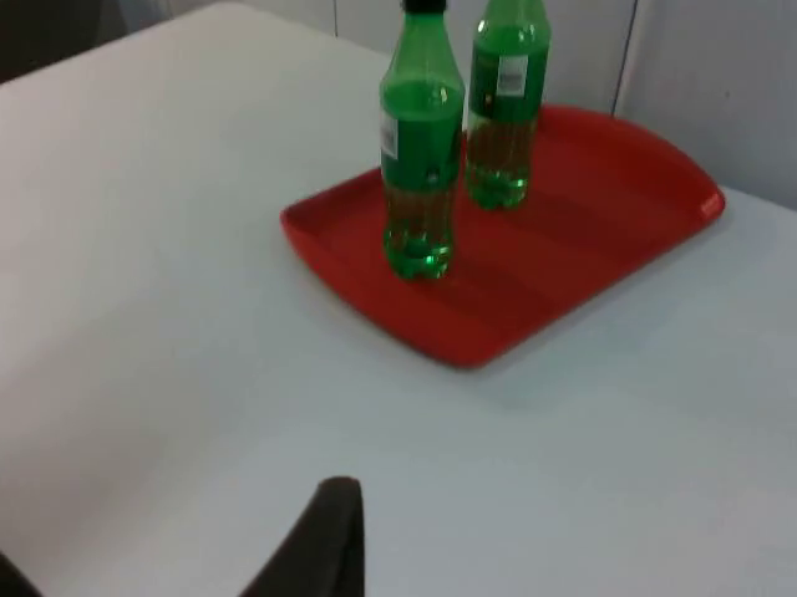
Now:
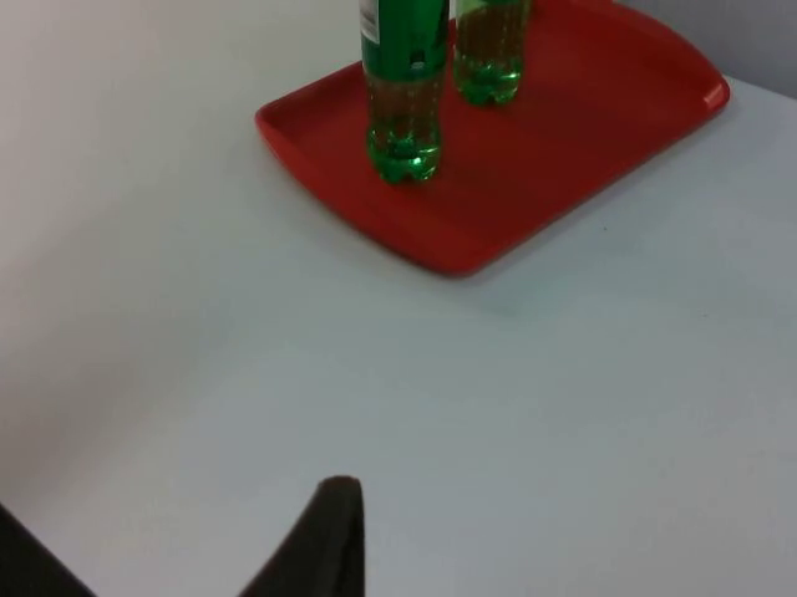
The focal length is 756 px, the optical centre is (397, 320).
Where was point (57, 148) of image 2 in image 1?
[96, 241]
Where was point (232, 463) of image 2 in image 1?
[247, 546]
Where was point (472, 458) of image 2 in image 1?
[478, 547]
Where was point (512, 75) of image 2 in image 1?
[519, 182]
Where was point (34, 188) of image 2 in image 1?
[72, 278]
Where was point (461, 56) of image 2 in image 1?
[472, 166]
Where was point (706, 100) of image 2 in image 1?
[703, 209]
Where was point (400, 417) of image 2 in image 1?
[409, 505]
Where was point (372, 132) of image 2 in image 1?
[389, 233]
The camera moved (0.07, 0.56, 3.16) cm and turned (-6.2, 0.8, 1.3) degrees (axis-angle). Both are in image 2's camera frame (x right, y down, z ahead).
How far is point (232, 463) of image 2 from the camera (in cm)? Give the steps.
In image 1: (247, 546)
Lens distortion: small
Without the rotation = (247, 546) rotated by (6.2, -0.8, -1.3) degrees = (244, 463)
Parallax in x = 244 - 232 = 12 px
Pixels from centre = 244 - 397 = -153 px
Depth = (focal length * move right - pixels from centre * move ahead) / parallax = (756 * 0.07 - (-153) * 3.16) / 12 = (52.92 - (-483.48)) / 12 = 536.4 / 12 = 44.7 cm
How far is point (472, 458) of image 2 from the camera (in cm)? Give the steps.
In image 1: (478, 547)
Lens distortion: small
Without the rotation = (478, 547) rotated by (6.2, -0.8, -1.3) degrees = (469, 458)
Parallax in x = 469 - 472 = -3 px, too small to triangulate
Depth ≈ 44.2 cm
